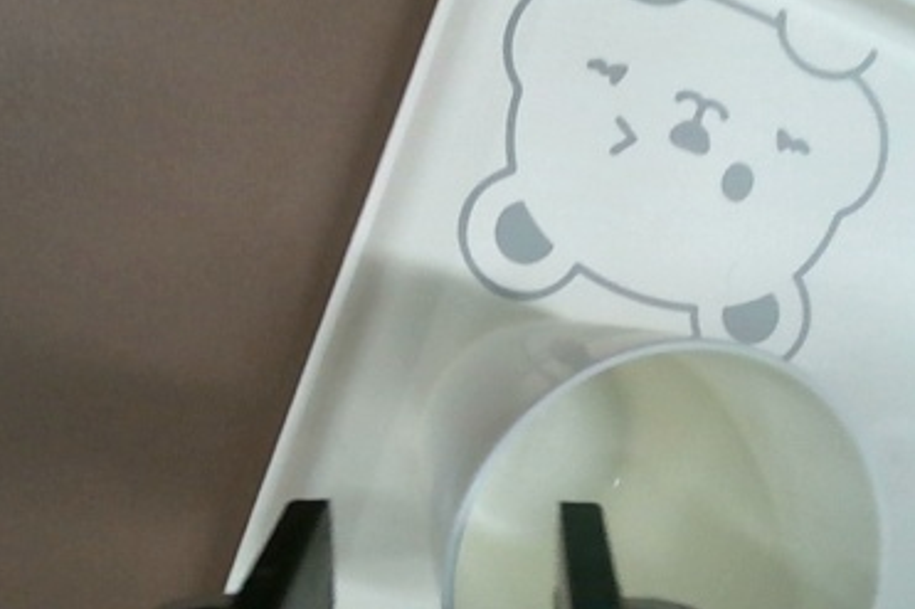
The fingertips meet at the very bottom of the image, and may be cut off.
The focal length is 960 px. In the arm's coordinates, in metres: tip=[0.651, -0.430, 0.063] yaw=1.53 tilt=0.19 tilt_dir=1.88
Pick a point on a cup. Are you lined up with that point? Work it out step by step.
Cup: pixel (664, 514)
Where the gripper would land: (441, 589)
Gap right in the picture ≈ 0.057 m
Gap up in the picture ≈ -0.007 m (measured in the arm's xy plane; from this camera angle, the point appears above the landing spot)
Picture right, in the arm's axes = (cos(yaw), sin(yaw)) = (cos(1.53), sin(1.53)) = (0.041, 0.999)
Picture up, in the arm's axes = (-sin(yaw), cos(yaw)) = (-0.999, 0.041)
Move = gap right · picture right + gap up · picture up = 0.057 · (0.041, 0.999) + (-0.007) · (-0.999, 0.041) = (0.009, 0.057) m
Target = tip + move = (0.651, -0.430) + (0.009, 0.057) = (0.660, -0.373) m
Length of the move = √(0.009² + 0.057²) = 0.058 m
Lined up (within 0.02 m)? 0.058 ≥ 0.02, so no
